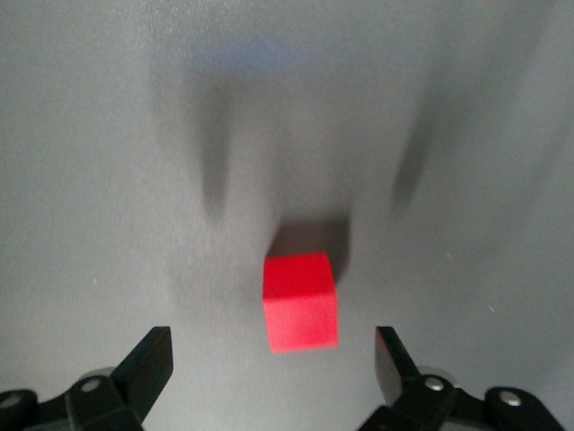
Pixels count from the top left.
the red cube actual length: 47mm
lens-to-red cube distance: 161mm
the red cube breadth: 33mm
